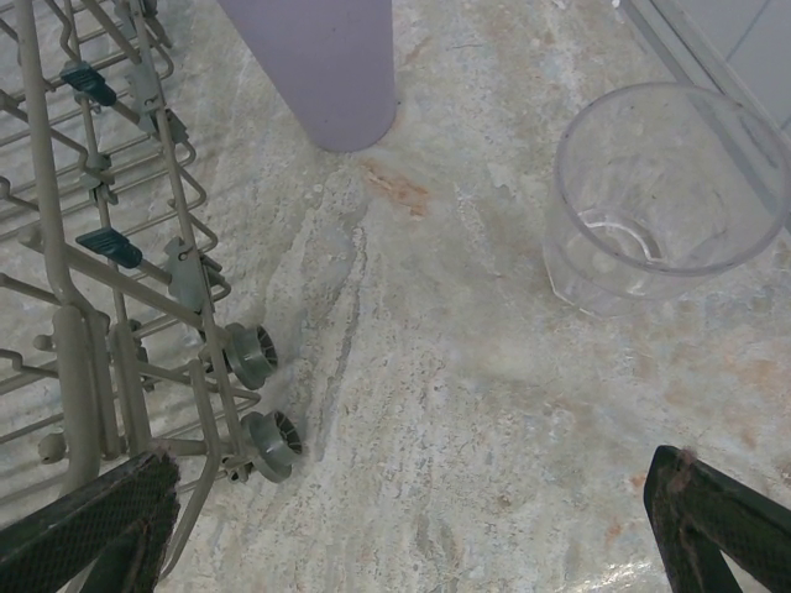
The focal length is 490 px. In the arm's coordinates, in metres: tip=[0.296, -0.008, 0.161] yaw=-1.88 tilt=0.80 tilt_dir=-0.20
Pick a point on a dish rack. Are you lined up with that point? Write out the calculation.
Dish rack: at (116, 357)
Going straight down, the gripper lands at: (444, 471)
Offset right in the image ≈ -0.079 m
Offset up in the image ≈ 0.028 m
Image right, in the arm's axes = (cos(yaw), sin(yaw)) = (cos(-1.88), sin(-1.88)) = (-0.304, -0.953)
Image up, in the arm's axes = (-sin(yaw), cos(yaw)) = (0.953, -0.304)
Move = offset right × image right + offset up × image up = -0.079 × (-0.304, -0.953) + 0.028 × (0.953, -0.304) = (0.051, 0.067) m
Goal = tip + move = (0.296, -0.008) + (0.051, 0.067) = (0.347, 0.059) m
Length of the move = √(0.051² + 0.067²) = 0.084 m
Lined up (within 0.02 m)? 0.084 ≥ 0.02, so no
